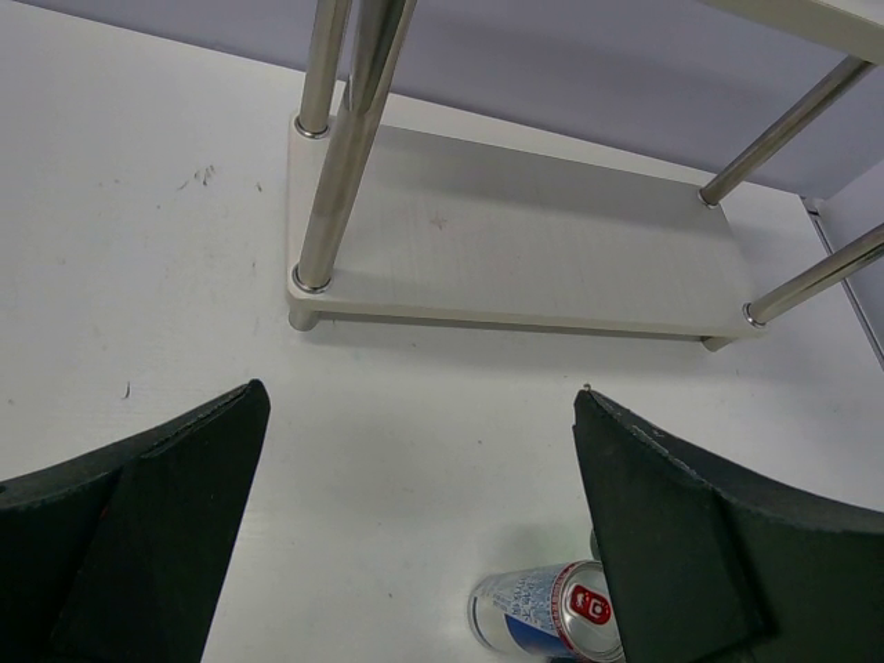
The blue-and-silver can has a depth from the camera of 30.5 centimeters.
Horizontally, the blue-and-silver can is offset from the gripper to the right.
